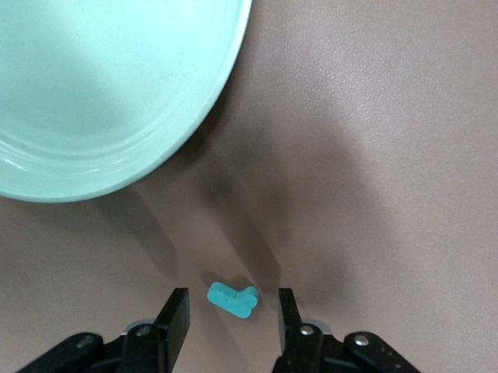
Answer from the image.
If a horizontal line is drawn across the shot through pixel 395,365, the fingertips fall above it.
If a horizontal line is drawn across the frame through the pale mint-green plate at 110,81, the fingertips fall below it.
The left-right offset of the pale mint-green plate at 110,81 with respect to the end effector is 2in left.
